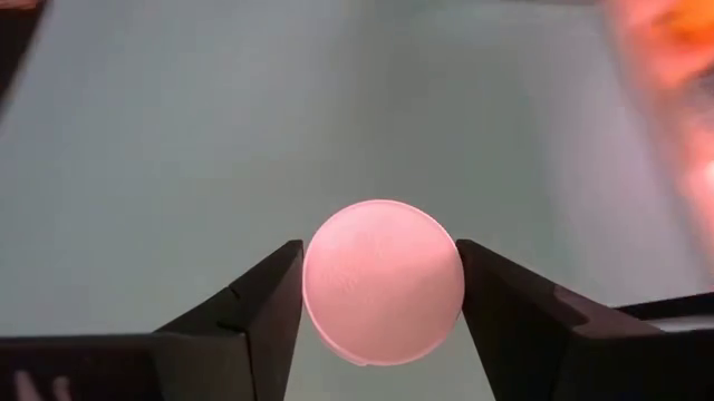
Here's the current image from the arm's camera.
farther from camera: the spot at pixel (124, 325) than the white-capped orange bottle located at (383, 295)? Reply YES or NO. YES.
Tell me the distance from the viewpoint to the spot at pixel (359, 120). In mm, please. About 354 mm.
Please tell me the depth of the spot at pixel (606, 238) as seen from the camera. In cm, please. About 32.9 cm.
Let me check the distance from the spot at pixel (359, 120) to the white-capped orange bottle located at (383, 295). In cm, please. About 27.6 cm.
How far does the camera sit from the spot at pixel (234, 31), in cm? About 38.1 cm.
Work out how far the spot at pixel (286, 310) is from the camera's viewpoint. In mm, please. About 82 mm.
